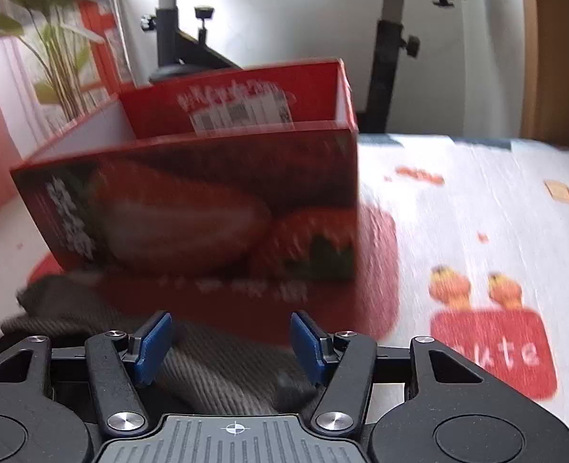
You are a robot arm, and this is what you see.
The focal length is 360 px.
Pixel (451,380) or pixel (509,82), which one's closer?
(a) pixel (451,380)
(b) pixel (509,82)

(a) pixel (451,380)

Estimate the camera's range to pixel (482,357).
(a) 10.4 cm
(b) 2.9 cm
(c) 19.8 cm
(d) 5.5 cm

(c) 19.8 cm

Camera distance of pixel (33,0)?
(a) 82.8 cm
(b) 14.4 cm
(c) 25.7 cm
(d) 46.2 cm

(d) 46.2 cm

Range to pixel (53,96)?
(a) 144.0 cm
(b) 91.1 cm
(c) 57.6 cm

(c) 57.6 cm

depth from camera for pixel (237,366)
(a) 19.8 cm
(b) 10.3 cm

(a) 19.8 cm

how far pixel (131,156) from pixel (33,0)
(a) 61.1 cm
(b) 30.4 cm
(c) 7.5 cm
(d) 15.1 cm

(a) 61.1 cm

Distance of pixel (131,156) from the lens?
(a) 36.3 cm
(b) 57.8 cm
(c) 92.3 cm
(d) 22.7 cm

(d) 22.7 cm

